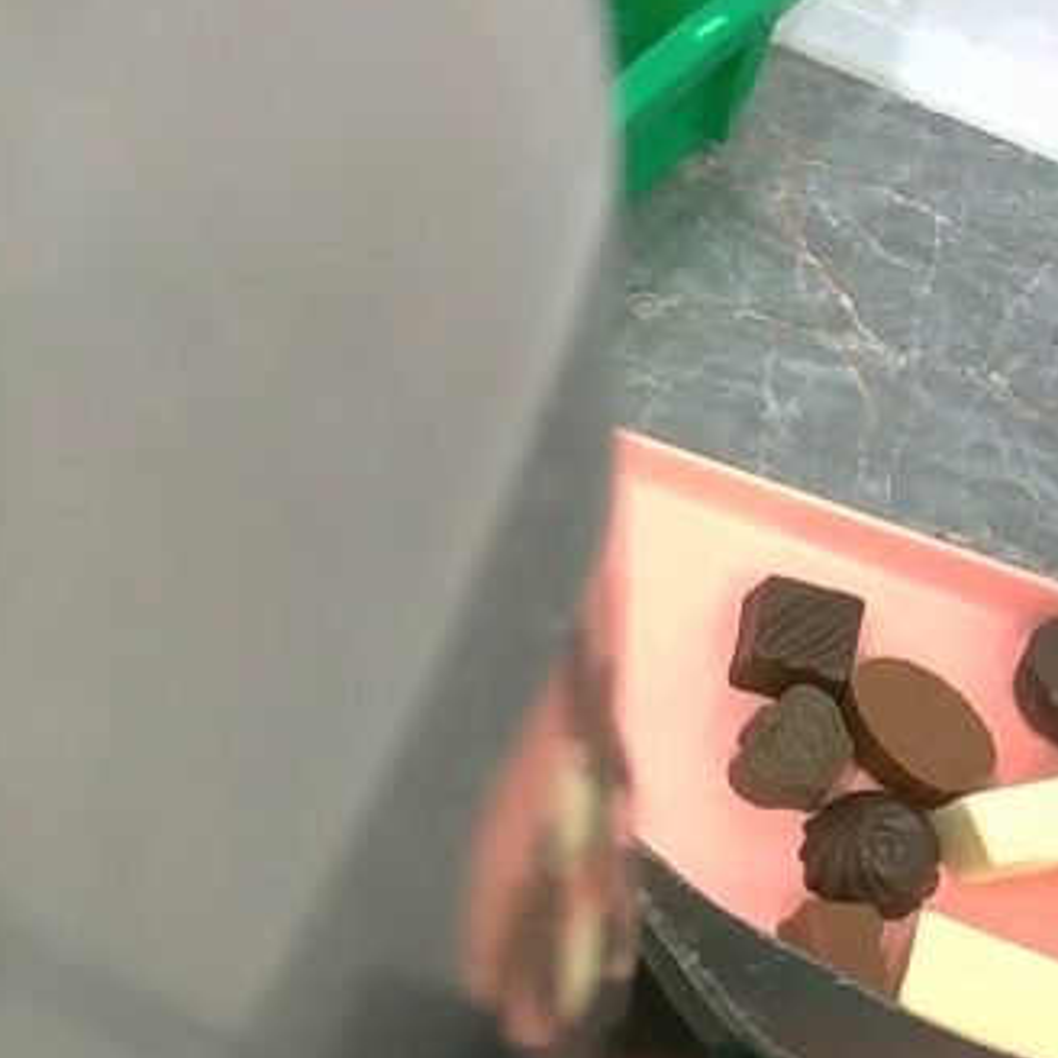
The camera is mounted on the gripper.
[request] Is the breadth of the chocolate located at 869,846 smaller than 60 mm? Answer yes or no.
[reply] yes
